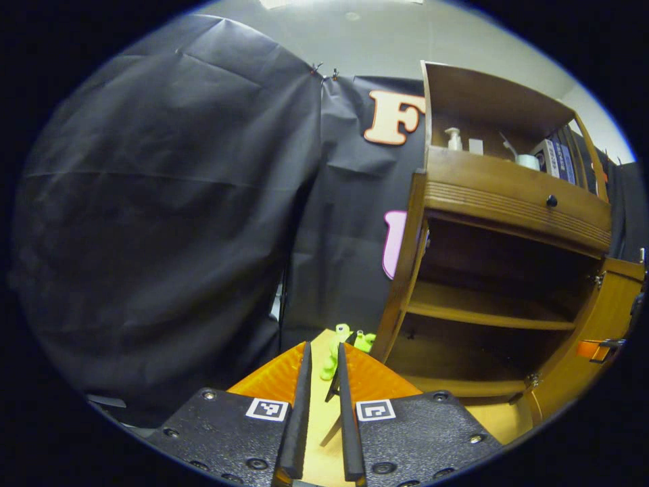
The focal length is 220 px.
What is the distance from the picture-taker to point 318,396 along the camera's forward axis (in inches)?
18.27

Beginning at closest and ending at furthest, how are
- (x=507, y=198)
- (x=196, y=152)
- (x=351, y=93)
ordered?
(x=507, y=198), (x=196, y=152), (x=351, y=93)

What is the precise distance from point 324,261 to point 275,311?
0.294 metres

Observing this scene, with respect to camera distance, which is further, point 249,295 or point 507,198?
point 249,295

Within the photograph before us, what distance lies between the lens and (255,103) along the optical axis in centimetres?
46.7

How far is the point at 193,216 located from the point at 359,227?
23.19 inches

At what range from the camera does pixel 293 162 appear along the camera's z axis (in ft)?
2.117

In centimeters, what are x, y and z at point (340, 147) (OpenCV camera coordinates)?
(6.2, -44.1, 79.3)

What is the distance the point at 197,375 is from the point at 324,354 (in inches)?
17.70

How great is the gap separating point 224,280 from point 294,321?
39.4 cm

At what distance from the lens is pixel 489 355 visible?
1.574 ft

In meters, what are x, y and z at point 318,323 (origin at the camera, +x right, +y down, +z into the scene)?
(-0.025, 0.382, 0.852)

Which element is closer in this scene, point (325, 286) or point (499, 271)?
point (499, 271)

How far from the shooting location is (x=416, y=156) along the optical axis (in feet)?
2.457

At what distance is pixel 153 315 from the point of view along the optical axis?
1.126ft

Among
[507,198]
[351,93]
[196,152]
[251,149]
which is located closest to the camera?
[507,198]

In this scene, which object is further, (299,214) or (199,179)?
(299,214)

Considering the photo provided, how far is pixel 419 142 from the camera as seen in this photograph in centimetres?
73.9

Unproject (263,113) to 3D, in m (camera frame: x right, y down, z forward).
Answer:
(-0.177, -0.426, 0.506)

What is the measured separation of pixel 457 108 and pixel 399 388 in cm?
78.9

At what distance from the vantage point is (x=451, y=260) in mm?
593

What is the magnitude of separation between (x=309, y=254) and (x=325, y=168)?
37.5 cm

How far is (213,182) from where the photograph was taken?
42.5 cm
